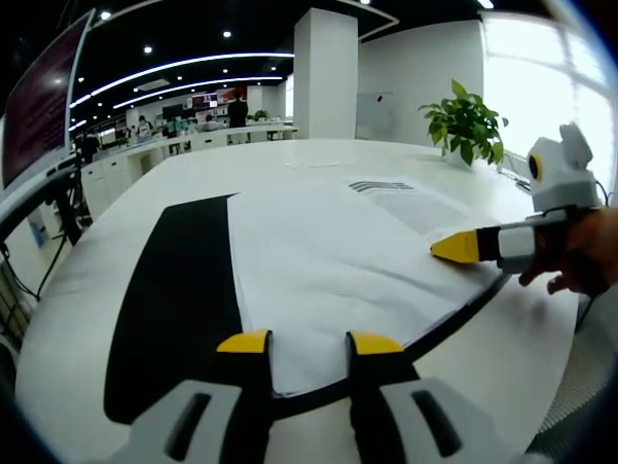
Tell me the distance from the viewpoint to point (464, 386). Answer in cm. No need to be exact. 8 centimeters.
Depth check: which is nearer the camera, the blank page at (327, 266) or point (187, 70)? The blank page at (327, 266).
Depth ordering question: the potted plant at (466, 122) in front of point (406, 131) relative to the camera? Yes.
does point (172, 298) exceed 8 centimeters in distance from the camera Yes.
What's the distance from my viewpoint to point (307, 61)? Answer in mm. 2175 millimeters.
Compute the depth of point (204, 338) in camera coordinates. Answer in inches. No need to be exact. 5 inches.
